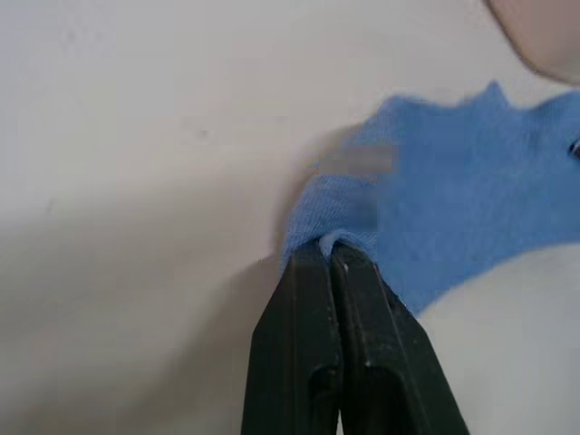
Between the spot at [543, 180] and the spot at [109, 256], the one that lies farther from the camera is the spot at [543, 180].
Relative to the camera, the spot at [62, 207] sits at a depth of 85 millimeters.
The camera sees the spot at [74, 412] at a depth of 72 millimeters.
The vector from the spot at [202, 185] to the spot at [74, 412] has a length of 61 millimeters.
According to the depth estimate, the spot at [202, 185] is 104 millimeters from the camera.
